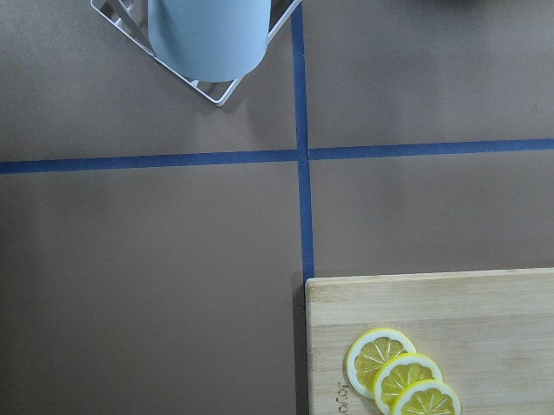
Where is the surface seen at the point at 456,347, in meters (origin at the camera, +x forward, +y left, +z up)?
(0.338, -0.150, -0.117)

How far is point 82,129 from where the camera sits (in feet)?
1.122

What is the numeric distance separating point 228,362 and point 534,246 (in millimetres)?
285

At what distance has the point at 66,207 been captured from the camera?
1.121 ft

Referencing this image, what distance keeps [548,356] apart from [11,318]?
0.454 m

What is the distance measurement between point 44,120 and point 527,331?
44.3 centimetres

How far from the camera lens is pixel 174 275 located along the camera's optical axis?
34.5cm

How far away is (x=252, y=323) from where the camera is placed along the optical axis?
0.346 meters

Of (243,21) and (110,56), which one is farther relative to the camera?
(110,56)

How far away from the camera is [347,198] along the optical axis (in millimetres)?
349

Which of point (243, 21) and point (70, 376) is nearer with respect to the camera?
point (243, 21)

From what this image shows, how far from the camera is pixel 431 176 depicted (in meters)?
0.352

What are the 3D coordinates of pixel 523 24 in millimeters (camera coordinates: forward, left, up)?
(354, -216, 161)

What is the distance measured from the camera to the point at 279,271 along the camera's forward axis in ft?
1.139

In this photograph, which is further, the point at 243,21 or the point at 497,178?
the point at 497,178

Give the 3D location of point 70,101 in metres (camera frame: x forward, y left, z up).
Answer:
(0.342, 0.174, 0.090)

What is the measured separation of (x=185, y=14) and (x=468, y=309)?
306 mm

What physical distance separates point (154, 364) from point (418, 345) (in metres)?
0.223

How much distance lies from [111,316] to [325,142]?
235mm

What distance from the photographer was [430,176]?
0.351 meters

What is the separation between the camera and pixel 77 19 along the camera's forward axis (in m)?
0.342
